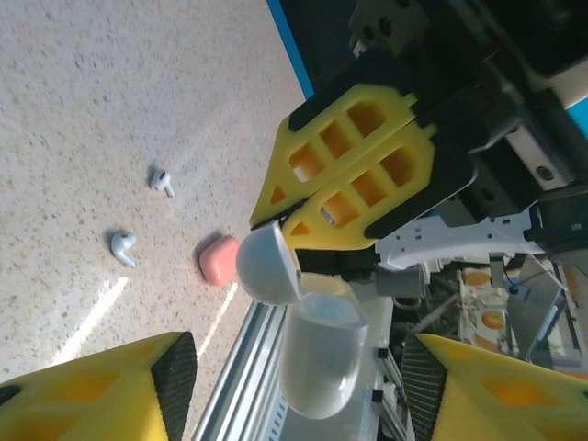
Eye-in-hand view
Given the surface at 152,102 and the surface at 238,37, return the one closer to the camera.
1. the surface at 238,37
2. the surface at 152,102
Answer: 2. the surface at 152,102
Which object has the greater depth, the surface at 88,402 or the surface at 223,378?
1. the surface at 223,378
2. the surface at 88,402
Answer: 1. the surface at 223,378
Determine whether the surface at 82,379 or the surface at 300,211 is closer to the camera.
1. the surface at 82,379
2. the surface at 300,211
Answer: 1. the surface at 82,379
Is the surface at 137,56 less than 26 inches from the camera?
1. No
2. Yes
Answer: 2. Yes
